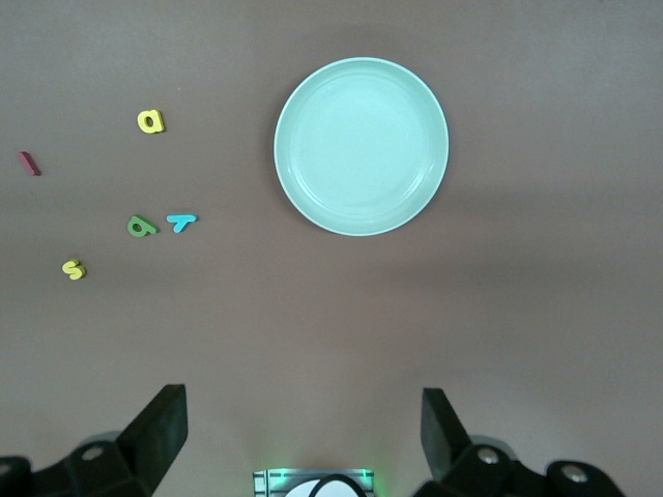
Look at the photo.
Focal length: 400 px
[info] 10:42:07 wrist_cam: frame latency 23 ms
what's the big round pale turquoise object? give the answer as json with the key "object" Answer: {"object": "plate"}
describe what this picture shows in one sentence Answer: a top-down view of a grey-brown surface with a pale turquoise plate and a few small colourful letters scattered to its left, with dark gripper parts along the bottom edge.
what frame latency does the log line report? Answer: 23 ms
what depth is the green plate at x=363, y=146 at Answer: 473 mm
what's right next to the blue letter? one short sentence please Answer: a green letter a is just to the left of it.
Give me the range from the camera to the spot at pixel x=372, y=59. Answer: 421 mm
